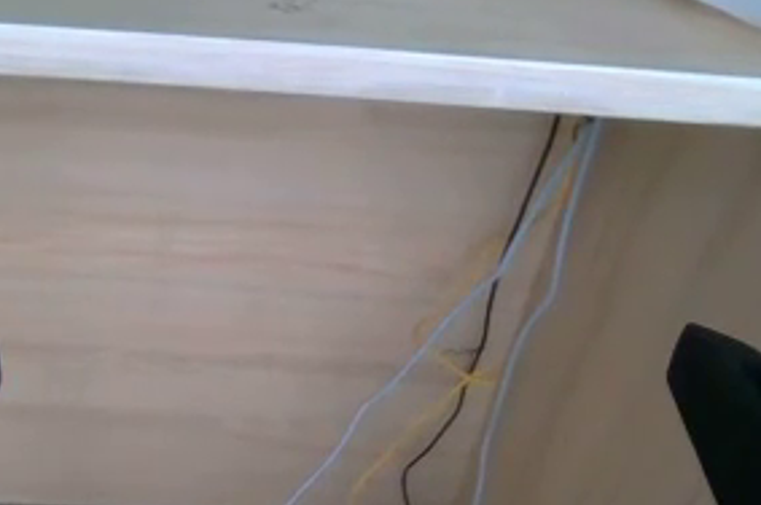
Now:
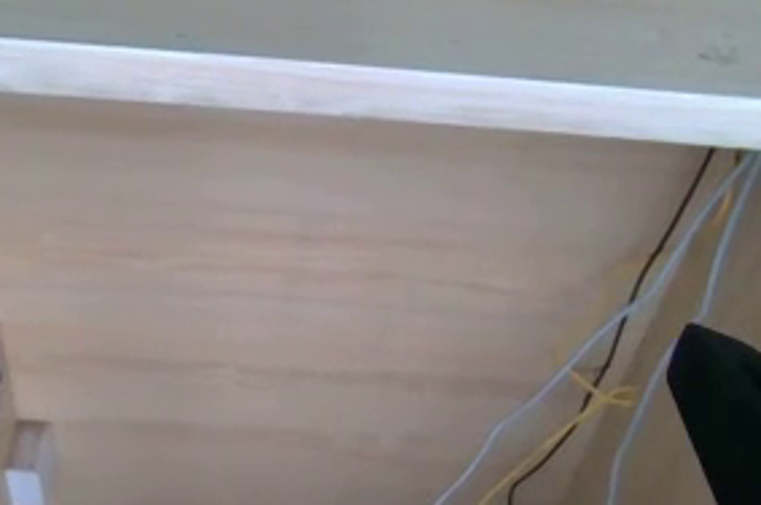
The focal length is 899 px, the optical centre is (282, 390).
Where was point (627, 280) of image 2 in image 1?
[491, 257]
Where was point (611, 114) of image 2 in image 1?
[106, 43]
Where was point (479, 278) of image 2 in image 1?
[344, 257]
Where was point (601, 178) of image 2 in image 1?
[450, 155]
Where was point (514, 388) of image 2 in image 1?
[396, 369]
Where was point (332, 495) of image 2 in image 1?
[229, 479]
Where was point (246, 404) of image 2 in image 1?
[129, 386]
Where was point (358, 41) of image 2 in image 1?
out of view
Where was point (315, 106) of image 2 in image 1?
out of view
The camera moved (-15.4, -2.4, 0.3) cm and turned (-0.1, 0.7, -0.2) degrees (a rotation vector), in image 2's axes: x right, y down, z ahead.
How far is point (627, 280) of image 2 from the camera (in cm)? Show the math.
In image 1: (491, 257)
Lens distortion: small
Corrected for the turn = (491, 257) rotated by (0.1, -0.7, 0.2) degrees = (480, 256)
Shift in x = 480 − 627 = -147 px
Pixels from centre = 480 − 282 = 198 px
Depth = (focal length × move right − pixels from centre × move ahead) ÷ shift = (899 × (-15.4) − 198 × 0.3) ÷ (-147) = (-13844.6 − 59.4) ÷ (-147) = -13904 ÷ (-147) = 94.6 cm
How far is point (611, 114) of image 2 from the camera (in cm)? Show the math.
In image 1: (106, 43)
Lens distortion: small
Corrected for the turn = (106, 43) rotated by (0.1, -0.7, 0.2) degrees = (96, 40)
Shift in x = 96 − 611 = -515 px
Pixels from centre = 96 − 282 = -186 px
Depth = (focal length × move right − pixels from centre × move ahead) ÷ shift = (899 × (-15.4) − (-186) × 0.3) ÷ (-515) = (-13844.6 − (-55.8)) ÷ (-515) = -13788.8 ÷ (-515) = 26.8 cm
